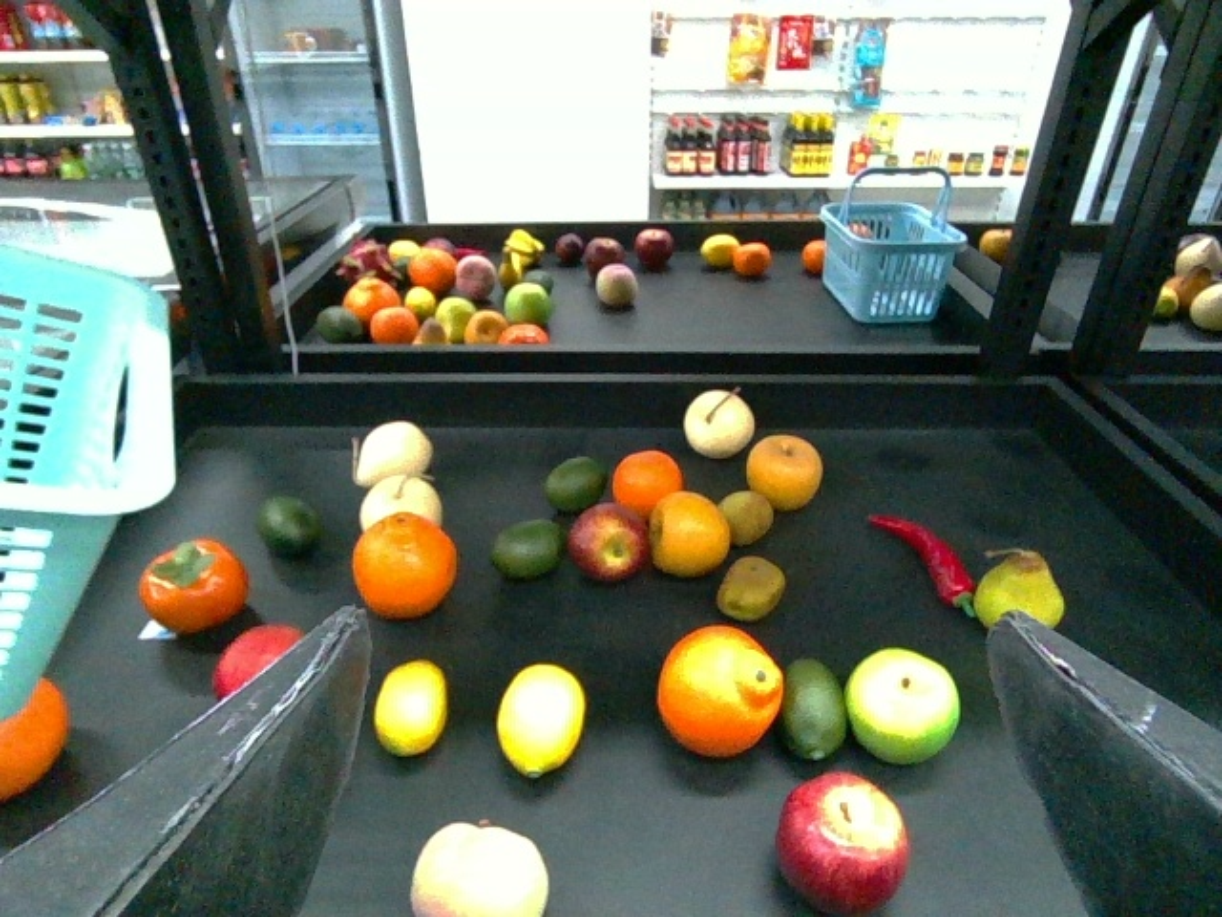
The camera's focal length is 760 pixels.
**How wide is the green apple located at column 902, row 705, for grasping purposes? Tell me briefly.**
Close to 83 millimeters.

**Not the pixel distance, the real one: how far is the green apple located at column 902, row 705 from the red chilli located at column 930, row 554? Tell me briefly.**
I get 251 millimeters.

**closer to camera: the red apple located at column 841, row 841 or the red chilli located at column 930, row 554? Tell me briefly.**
Should be the red apple.

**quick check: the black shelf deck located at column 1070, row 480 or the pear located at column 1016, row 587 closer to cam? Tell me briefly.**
Going with the pear.

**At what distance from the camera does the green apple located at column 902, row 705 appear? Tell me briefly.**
Maybe 566 millimeters.

